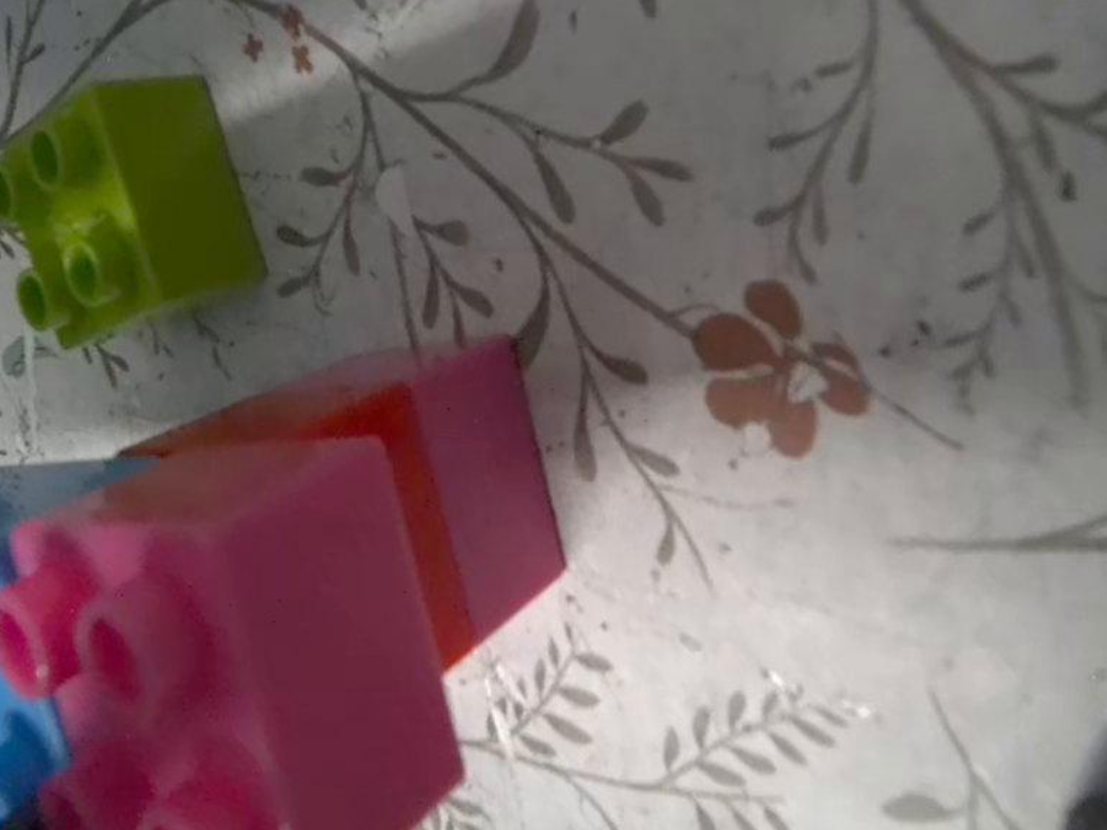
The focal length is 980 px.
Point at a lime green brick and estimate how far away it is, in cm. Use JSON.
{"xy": [116, 196], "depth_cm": 13.9}
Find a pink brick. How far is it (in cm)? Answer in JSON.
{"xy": [212, 620], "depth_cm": 7.6}
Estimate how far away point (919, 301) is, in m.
0.097
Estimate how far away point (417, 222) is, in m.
0.134
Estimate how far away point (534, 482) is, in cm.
12.7
